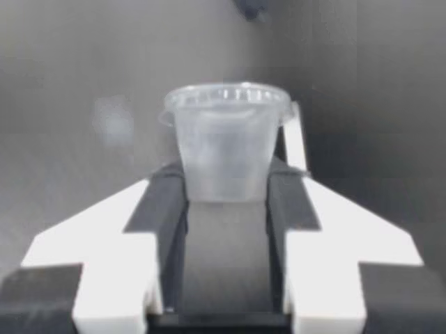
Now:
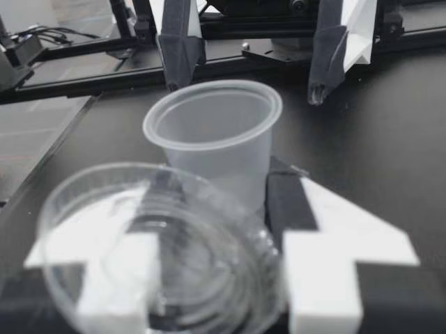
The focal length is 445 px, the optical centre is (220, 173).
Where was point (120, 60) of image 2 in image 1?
out of view
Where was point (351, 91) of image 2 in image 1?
out of view
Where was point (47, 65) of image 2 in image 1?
out of view
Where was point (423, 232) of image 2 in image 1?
[378, 92]
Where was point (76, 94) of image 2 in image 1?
out of view
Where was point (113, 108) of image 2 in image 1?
out of view
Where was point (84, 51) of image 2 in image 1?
out of view
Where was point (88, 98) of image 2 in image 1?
out of view
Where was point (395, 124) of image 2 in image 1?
out of view
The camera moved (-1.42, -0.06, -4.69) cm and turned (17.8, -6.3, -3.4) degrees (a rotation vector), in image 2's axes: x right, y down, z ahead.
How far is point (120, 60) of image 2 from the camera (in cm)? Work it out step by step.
Match in image 1: out of view, so can't triangulate
Estimated depth ~ 74.7 cm
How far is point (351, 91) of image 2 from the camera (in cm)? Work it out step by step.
Match in image 1: out of view, so can't triangulate
Estimated depth ~ 48.6 cm
